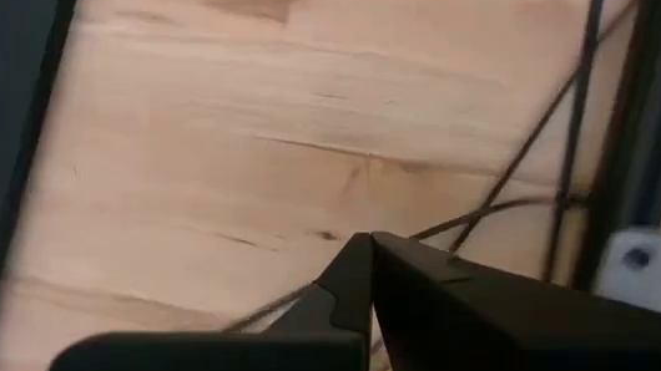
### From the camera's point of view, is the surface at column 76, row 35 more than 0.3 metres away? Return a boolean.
False

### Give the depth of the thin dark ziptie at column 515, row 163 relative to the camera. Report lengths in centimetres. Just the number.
18.3

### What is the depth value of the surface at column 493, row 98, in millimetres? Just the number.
180

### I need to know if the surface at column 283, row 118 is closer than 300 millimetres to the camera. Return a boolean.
True

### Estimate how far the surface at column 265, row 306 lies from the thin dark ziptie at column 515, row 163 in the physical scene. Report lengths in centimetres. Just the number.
13.6

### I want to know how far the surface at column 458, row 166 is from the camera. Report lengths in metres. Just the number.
0.184

